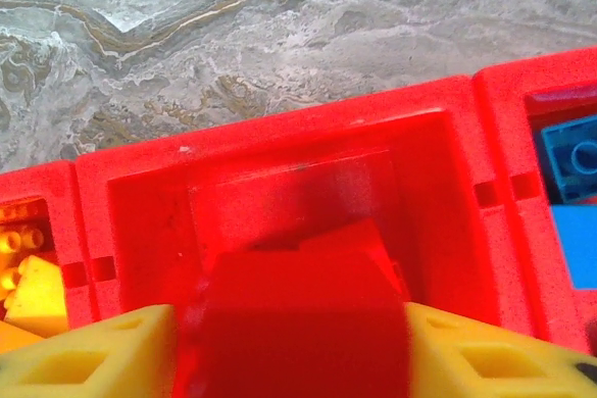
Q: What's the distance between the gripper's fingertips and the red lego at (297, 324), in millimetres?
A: 14 mm.
